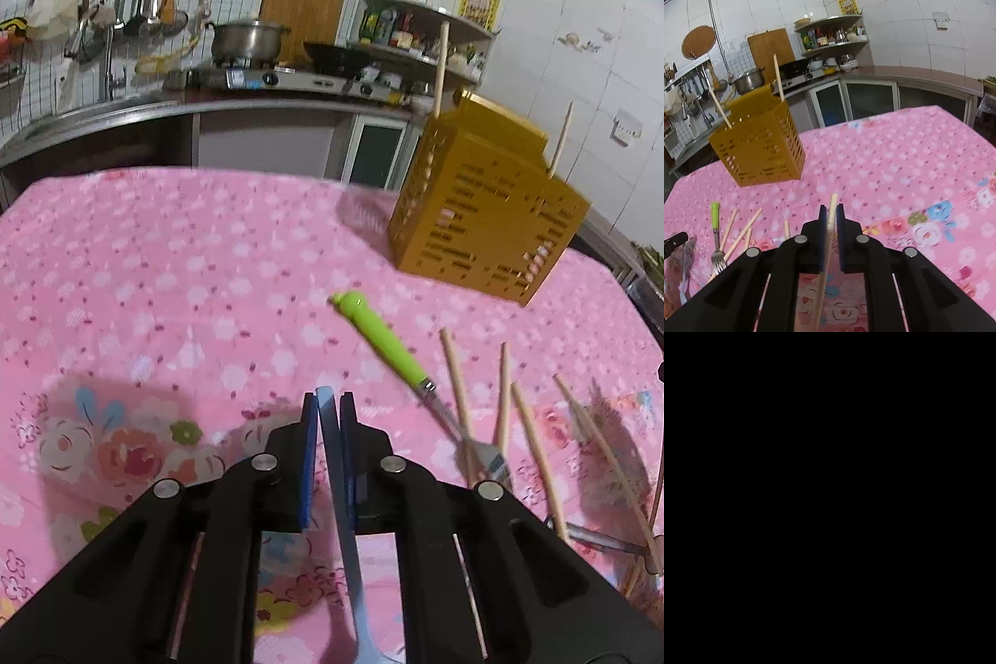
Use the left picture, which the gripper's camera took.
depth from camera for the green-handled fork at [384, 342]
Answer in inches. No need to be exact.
I'd estimate 8 in.
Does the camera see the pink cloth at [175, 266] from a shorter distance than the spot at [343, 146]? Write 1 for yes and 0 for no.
1
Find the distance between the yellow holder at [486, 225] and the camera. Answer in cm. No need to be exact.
22 cm or so.
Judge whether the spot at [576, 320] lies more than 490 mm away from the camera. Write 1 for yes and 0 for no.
0
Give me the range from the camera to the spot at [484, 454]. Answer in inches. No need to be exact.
Approximately 6 in.
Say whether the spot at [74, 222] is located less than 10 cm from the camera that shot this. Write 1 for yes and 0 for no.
0
